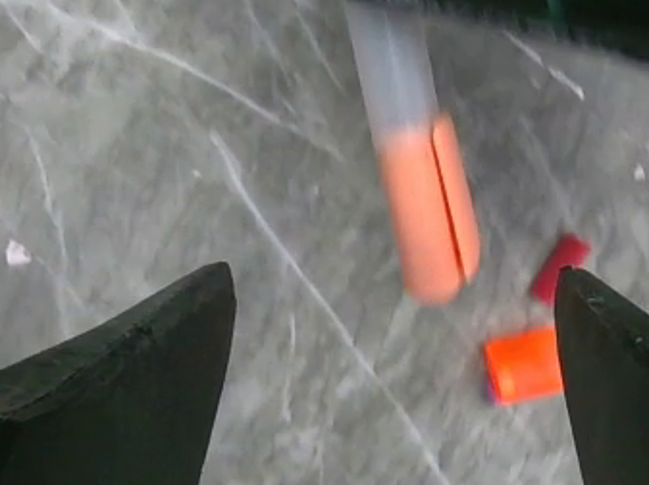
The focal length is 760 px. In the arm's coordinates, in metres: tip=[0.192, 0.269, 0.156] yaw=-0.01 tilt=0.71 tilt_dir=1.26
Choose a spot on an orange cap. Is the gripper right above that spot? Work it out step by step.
Orange cap: at (524, 366)
Where the gripper would land: (312, 162)
Gap right in the picture ≈ 0.083 m
Gap up in the picture ≈ -0.086 m
Picture right, in the arm's axes = (cos(yaw), sin(yaw)) = (cos(-0.01), sin(-0.01)) = (1.000, -0.010)
Picture up, in the arm's axes = (-sin(yaw), cos(yaw)) = (0.010, 1.000)
Move = gap right * picture right + gap up * picture up = 0.083 * (1.000, -0.010) + (-0.086) * (0.010, 1.000) = (0.082, -0.087) m
Target = tip + move = (0.192, 0.269) + (0.082, -0.087) = (0.274, 0.182) m
Distance to move = sqrt(0.082^2 + (-0.087)^2) = 0.120 m
Lined up (within 0.02 m)? 0.120 >= 0.02, so no
